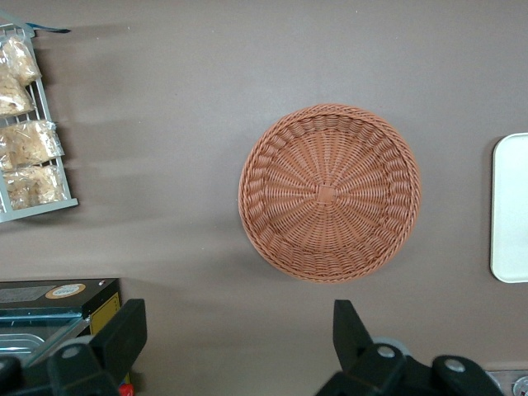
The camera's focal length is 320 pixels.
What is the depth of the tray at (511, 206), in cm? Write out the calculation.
Actual size ≈ 26.4 cm
Edge pixels: (509, 135), (509, 283)
Apparent size = 283 − 135 = 148 px
Depth = focal length × actual size / apparent size = 320 × 26.4 / 148 = 57.1 cm
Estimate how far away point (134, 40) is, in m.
0.549
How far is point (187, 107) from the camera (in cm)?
56.1
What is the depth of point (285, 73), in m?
0.546
